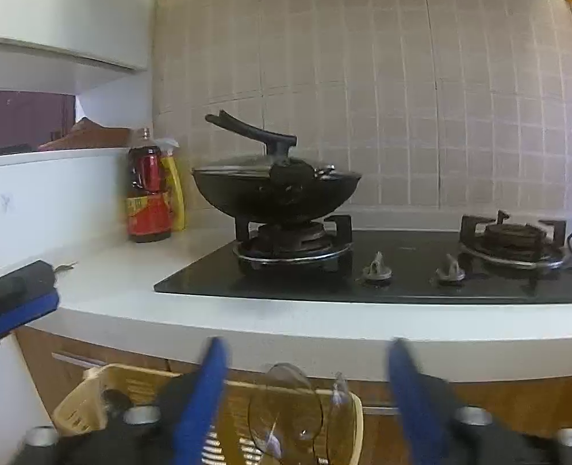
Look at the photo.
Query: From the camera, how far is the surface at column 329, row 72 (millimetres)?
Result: Close to 838 mm.
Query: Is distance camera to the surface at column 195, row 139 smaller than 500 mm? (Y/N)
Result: N
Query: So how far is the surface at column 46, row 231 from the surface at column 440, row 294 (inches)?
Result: It comes to 29.1 in.
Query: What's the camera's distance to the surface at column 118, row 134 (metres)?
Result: About 0.922 m from the camera.
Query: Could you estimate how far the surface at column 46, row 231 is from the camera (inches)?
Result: 24.8 in, roughly.
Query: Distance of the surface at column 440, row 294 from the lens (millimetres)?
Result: 393 mm from the camera.
